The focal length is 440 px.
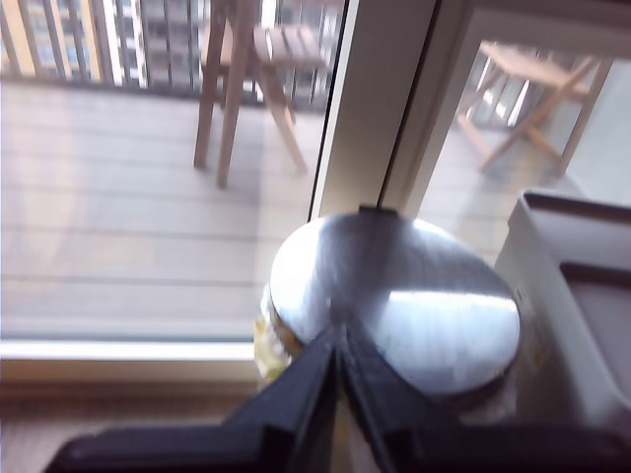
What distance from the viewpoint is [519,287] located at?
643 millimetres

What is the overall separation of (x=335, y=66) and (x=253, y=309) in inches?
21.86

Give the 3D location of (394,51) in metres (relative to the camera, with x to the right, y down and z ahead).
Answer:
(0.092, -0.263, 0.606)

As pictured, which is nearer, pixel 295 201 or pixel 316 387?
pixel 316 387

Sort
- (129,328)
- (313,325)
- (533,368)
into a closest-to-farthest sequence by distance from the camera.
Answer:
(313,325) → (533,368) → (129,328)

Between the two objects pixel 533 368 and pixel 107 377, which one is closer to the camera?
pixel 533 368

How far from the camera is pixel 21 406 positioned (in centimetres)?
97.3

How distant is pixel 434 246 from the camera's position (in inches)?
22.88

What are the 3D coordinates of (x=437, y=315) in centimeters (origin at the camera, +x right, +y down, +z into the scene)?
(12.0, 7.7, 48.7)

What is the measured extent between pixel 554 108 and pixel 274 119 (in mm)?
461

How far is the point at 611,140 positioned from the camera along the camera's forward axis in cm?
79.1

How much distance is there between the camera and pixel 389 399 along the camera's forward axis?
0.087 m

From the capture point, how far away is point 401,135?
694mm

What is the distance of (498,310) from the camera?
50.9cm

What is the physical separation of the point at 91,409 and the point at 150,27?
0.815 metres

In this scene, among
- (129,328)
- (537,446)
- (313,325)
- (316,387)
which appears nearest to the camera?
(537,446)

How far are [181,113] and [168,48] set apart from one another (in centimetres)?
9.5

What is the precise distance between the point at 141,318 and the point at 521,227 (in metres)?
0.786

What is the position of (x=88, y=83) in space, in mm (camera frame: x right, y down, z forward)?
(-341, -232, 642)

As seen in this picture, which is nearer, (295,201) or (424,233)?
(424,233)

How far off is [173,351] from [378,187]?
0.605 m

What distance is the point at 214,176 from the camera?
0.765 m

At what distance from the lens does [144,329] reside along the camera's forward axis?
39.67 inches
